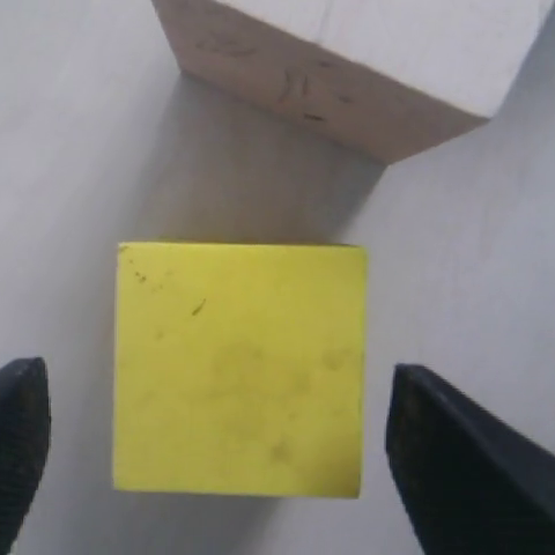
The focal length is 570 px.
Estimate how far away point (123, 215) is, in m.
0.197
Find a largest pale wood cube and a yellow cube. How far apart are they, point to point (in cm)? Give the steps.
Largest pale wood cube: at (391, 78), depth ≈ 11.4 cm
Yellow cube: at (239, 341), depth ≈ 13.5 cm
Difference across the image ≈ 6.3 cm
Depth difference = 13.5 − 11.4 = 2.1 cm
Straight-line distance = √(difference across the image² + depth difference²) = √(6.3² + 2.1²) = 6.6 cm
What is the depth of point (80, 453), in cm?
20.1
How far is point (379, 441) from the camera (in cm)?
19.7
